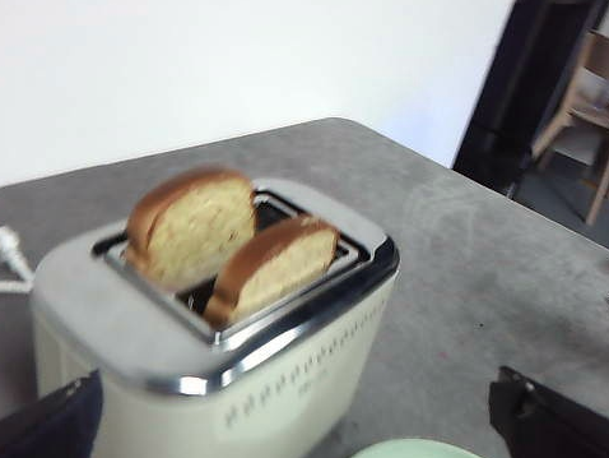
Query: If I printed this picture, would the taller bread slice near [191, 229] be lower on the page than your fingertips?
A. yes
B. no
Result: B. no
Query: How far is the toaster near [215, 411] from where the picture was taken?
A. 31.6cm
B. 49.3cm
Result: A. 31.6cm
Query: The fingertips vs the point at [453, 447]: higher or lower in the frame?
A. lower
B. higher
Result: B. higher
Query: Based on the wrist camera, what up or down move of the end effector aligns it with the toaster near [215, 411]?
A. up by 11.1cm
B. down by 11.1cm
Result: B. down by 11.1cm
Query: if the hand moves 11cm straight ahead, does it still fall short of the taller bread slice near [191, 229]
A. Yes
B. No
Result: A. Yes
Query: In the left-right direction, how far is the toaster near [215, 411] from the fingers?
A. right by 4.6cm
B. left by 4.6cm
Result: B. left by 4.6cm
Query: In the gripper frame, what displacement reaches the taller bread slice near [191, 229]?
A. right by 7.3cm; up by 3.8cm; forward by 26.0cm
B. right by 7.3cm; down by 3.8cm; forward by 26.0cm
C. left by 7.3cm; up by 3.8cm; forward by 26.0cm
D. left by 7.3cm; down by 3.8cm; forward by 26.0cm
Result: D. left by 7.3cm; down by 3.8cm; forward by 26.0cm
